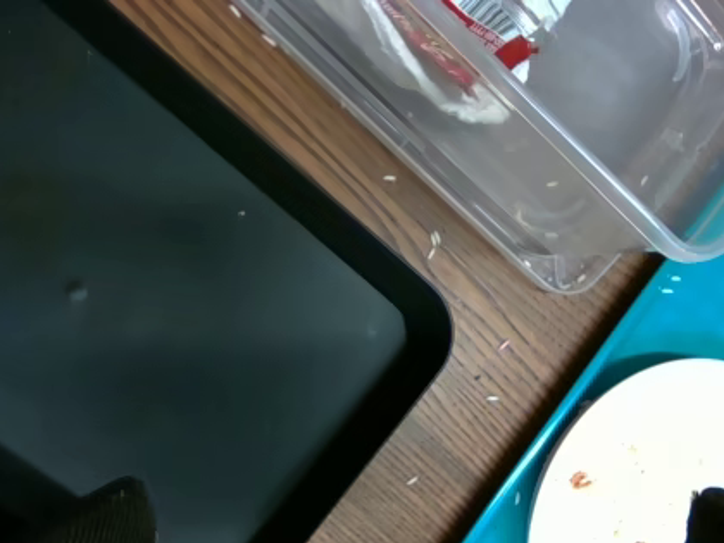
Sliding the camera sideways to get the white plate near (699,428) out of the shot quickest, which way should it move, right or left?
[A] right
[B] left
Answer:
[B]
From the viewpoint of someone looking back toward the camera, is the black tray near (150,321) on their left or right?
[A] right
[B] left
Answer:
[A]
Which way should the wrist camera pan, right or left, to bring the white plate near (699,428) to the middle of the image?
[A] left
[B] right
Answer:
[B]
